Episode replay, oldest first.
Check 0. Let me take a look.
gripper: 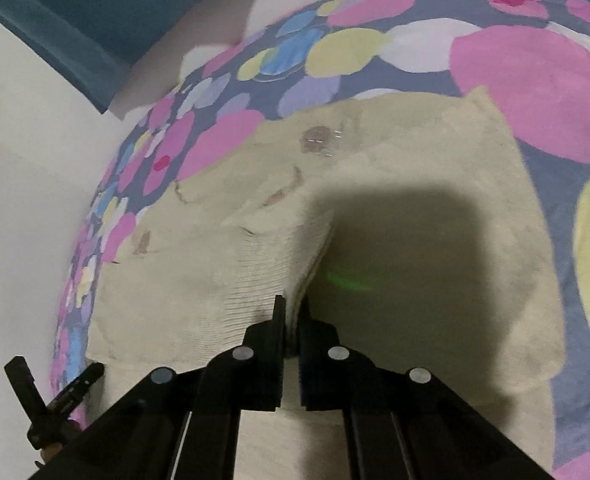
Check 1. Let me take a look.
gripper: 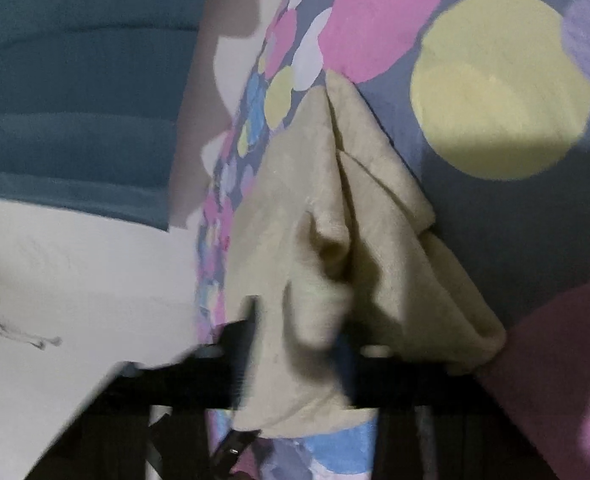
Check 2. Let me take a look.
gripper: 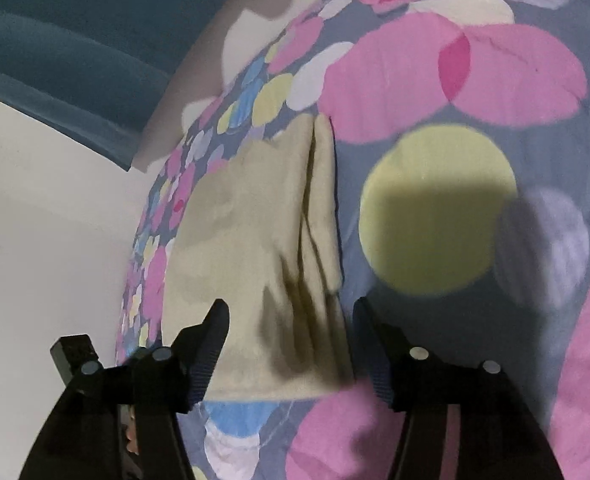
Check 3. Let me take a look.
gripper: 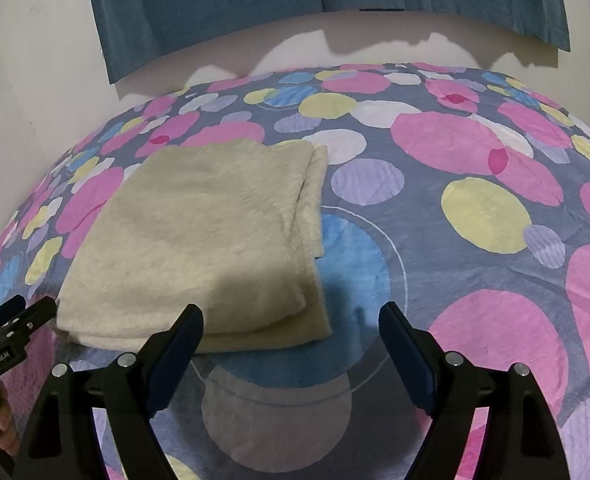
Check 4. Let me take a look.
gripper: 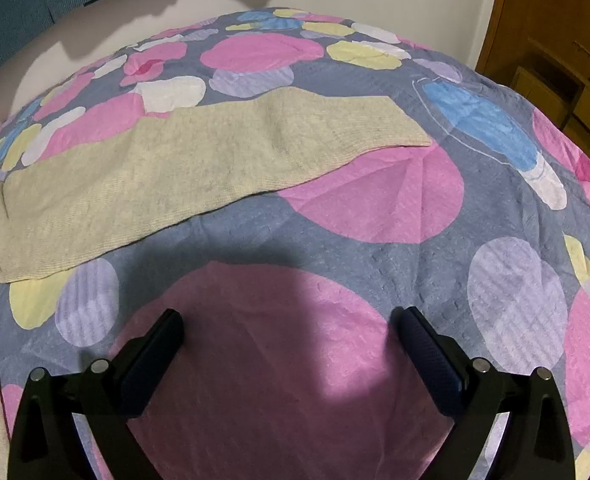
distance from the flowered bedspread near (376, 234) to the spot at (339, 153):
6.0 cm
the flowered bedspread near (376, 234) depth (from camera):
12.0 cm
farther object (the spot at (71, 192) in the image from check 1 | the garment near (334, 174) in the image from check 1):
the spot at (71, 192) in the image from check 1
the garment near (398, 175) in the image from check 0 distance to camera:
12.8 cm
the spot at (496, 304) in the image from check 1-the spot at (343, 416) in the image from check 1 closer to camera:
the spot at (496, 304) in the image from check 1
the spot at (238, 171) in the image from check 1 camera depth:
49.6 cm
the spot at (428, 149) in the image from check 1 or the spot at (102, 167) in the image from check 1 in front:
the spot at (428, 149) in the image from check 1
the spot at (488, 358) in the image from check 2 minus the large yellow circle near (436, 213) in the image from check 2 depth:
-4.5 cm
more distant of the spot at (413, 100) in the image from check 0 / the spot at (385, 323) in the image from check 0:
the spot at (413, 100) in the image from check 0
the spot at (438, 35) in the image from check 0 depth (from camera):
16.0 cm
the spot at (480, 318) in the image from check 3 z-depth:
12.8 cm
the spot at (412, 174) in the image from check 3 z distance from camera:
24.0 cm
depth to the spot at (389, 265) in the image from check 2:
13.2 cm
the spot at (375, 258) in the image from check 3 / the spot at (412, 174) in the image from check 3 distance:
11.7 cm
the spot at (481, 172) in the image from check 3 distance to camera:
22.5 cm
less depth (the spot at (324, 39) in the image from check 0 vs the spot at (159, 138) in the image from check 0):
the spot at (324, 39) in the image from check 0
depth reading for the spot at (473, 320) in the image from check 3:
12.8 cm
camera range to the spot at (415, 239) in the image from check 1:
9.5 cm
